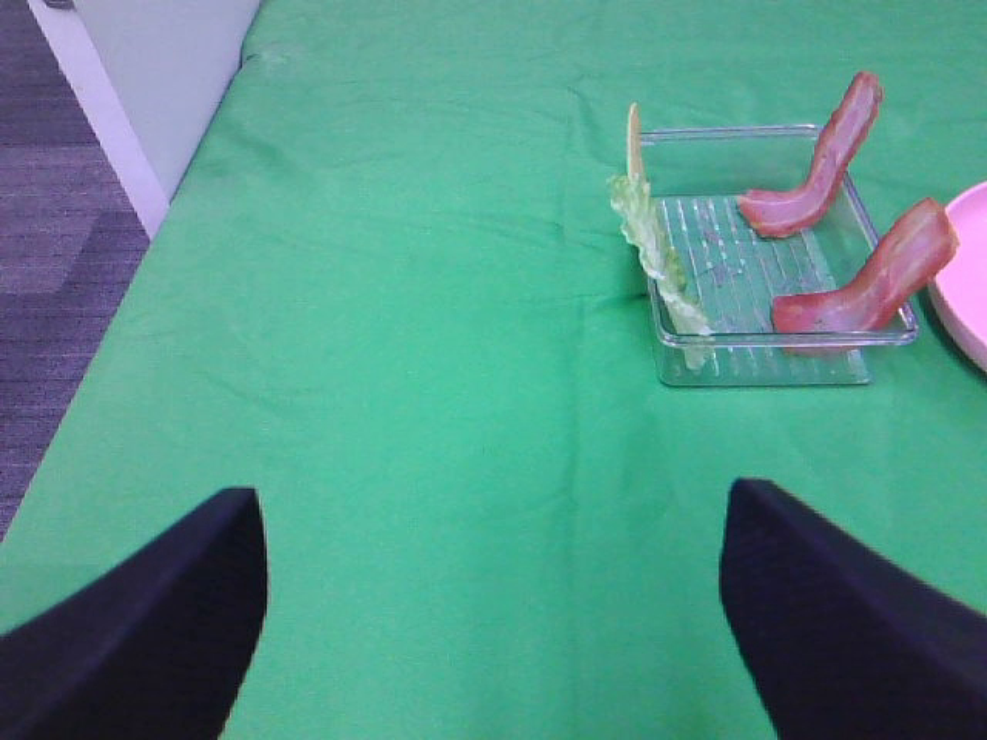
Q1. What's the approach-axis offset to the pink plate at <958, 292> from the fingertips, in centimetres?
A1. 33.1 centimetres

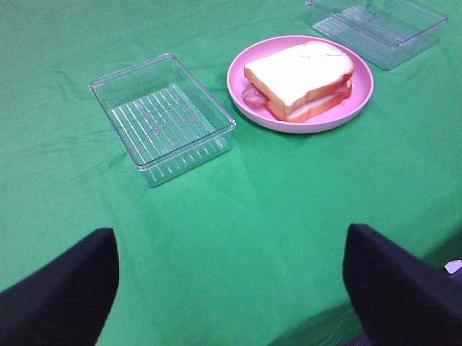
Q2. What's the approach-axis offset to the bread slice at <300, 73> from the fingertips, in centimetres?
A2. 40.0 centimetres

